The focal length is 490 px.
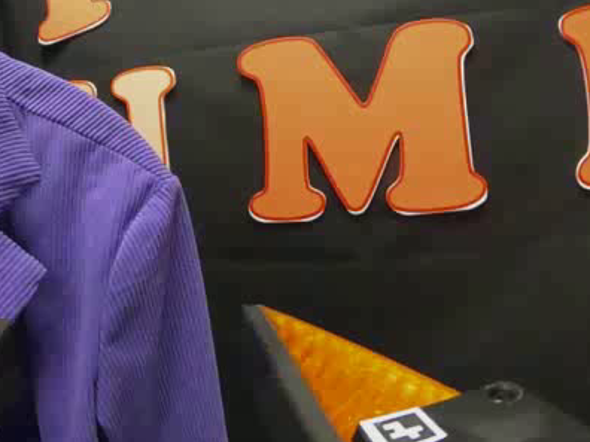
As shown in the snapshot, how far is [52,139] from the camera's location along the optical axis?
10.69 inches

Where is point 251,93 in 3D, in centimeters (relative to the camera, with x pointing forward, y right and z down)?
(79.3, -7.1, -24.7)

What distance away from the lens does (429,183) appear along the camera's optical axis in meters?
0.73

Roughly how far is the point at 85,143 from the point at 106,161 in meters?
0.02

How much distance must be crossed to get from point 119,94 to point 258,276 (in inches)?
19.05

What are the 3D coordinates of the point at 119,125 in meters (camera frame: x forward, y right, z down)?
(0.295, -0.116, -0.071)

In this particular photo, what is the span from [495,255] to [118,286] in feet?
2.00

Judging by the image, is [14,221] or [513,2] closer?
[14,221]

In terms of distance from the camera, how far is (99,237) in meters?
0.28

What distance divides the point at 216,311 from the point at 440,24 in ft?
2.17

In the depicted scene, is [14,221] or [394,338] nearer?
[14,221]

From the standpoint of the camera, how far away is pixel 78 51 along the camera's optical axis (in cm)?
88.5

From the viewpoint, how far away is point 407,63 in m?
0.72

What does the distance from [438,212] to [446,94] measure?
0.20 metres

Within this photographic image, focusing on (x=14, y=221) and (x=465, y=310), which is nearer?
(x=14, y=221)

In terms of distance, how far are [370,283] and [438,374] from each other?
225mm

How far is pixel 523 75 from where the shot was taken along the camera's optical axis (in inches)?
26.46

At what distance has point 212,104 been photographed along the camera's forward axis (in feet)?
2.67

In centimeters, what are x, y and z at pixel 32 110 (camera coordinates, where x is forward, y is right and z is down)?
(26.6, -16.8, -7.8)

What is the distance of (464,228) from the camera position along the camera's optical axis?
0.72m

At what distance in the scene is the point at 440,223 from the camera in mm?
729
